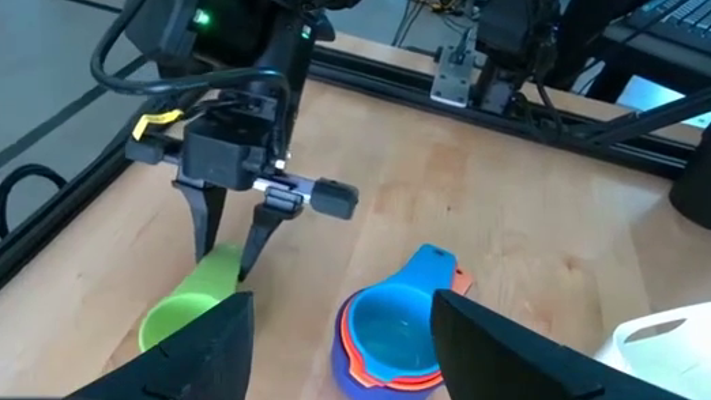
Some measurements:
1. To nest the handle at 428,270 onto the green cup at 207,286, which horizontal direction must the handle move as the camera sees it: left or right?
Left.
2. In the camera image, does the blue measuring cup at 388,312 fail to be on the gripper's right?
No.
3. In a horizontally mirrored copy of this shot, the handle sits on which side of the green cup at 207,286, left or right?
Left.
